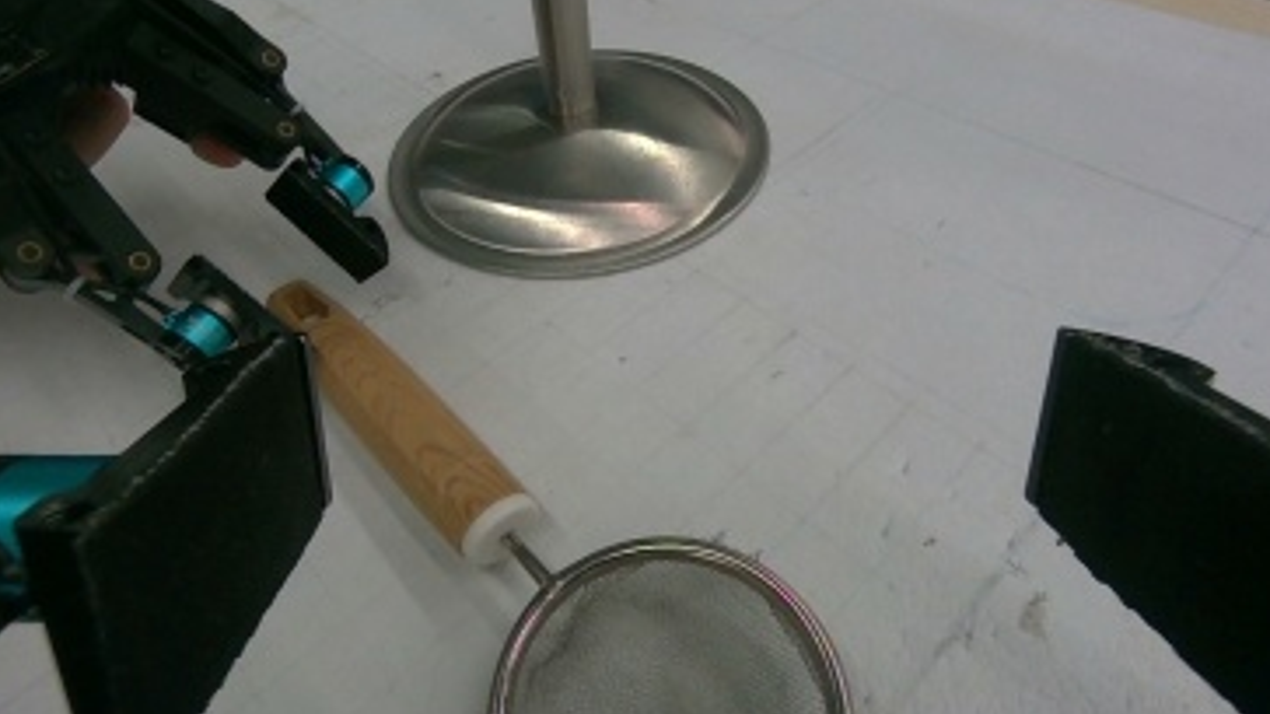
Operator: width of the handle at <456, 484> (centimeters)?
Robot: 2 centimeters
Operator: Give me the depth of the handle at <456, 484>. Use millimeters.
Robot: 177 millimeters
